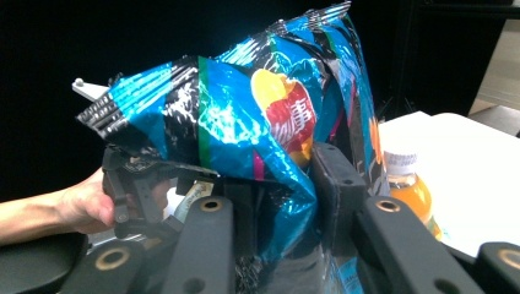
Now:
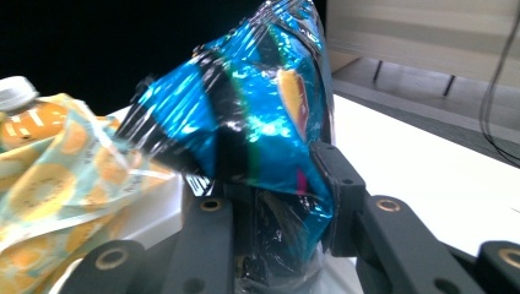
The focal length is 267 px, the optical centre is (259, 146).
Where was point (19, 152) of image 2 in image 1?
hidden
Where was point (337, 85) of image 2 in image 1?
hidden
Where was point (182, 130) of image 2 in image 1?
moved
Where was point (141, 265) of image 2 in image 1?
on the gripper
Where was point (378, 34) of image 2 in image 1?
out of view
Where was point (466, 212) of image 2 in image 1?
out of view
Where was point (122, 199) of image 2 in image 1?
out of view
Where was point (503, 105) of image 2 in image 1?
out of view
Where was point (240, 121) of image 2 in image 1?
moved
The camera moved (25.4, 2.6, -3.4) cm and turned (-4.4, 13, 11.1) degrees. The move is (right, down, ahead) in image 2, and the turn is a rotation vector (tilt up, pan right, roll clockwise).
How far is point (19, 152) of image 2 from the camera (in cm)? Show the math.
Same point in image 1: hidden, so can't triangulate
Depth by eye ≈ 22.7 cm
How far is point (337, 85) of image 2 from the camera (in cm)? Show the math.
Same point in image 1: hidden, so can't triangulate
Depth by eye ≈ 181.8 cm
